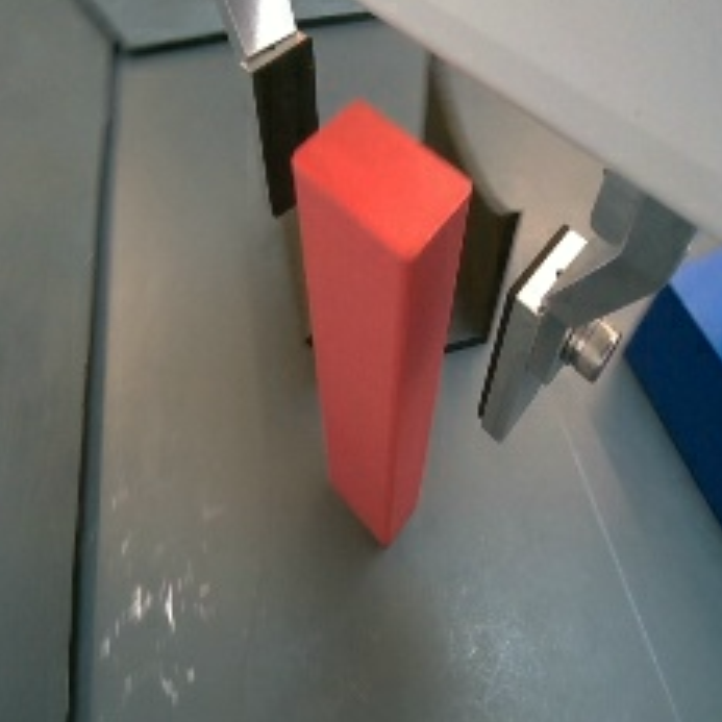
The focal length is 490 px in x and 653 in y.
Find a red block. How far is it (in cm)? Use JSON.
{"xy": [382, 217], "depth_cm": 11.2}
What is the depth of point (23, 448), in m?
0.226
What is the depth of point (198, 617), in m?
0.222
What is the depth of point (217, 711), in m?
0.206
